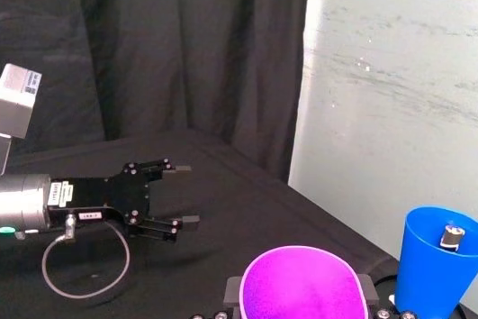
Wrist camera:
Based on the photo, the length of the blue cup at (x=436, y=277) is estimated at 9.4 centimeters.
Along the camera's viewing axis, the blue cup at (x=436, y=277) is 25.3 centimeters out.
